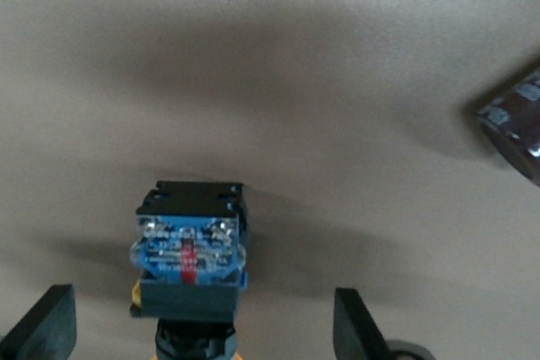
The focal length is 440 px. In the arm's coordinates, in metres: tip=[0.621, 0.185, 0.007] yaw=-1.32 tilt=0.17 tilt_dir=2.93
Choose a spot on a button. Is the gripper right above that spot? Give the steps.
Button: pixel (189, 301)
Going straight down, the gripper lands at: (208, 297)
Offset right in the image ≈ -0.003 m
Offset up in the image ≈ 0.011 m
Image right, in the arm's axes = (cos(yaw), sin(yaw)) = (cos(-1.32), sin(-1.32)) = (0.248, -0.969)
Image up, in the arm's axes = (-sin(yaw), cos(yaw)) = (0.969, 0.248)
Move = offset right × image right + offset up × image up = -0.003 × (0.248, -0.969) + 0.011 × (0.969, 0.248) = (0.010, 0.006) m
Goal = tip + move = (0.621, 0.185) + (0.010, 0.006) = (0.631, 0.191) m
Length of the move = √(0.010² + 0.006²) = 0.012 m
Lined up (within 0.02 m)? 0.012 < 0.02, so yes
